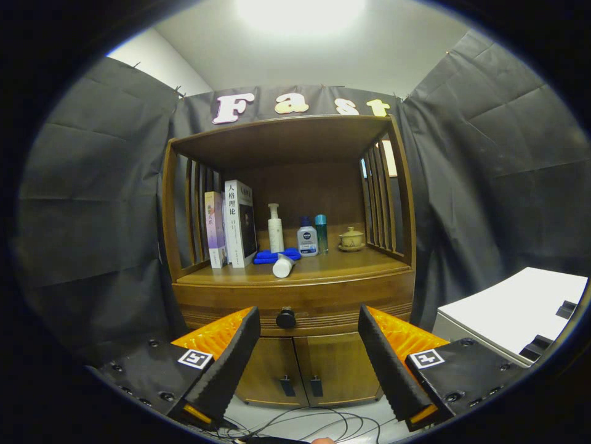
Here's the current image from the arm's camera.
Estimate the camera's range to the dark round knob near <285, 318>. In centimeters, please. Number only.
33.4
Is it the white pump bottle near <275, 229> or the wooden bench near <346, 265> that's farther from the camera?
white pump bottle
Tell me how much more distant the teal bottle near <321, 232> is than the drawer near <333, 303>. In centimeters, please. Number only.
27.1
How much further from the camera does the spot at pixel <267, 165> appear to be than the white tube near <283, 265>, in centimeters? Number only.
32.1
Would the spot at pixel <439, 261> be farther from the viewpoint than the spot at pixel <407, 234>?
yes
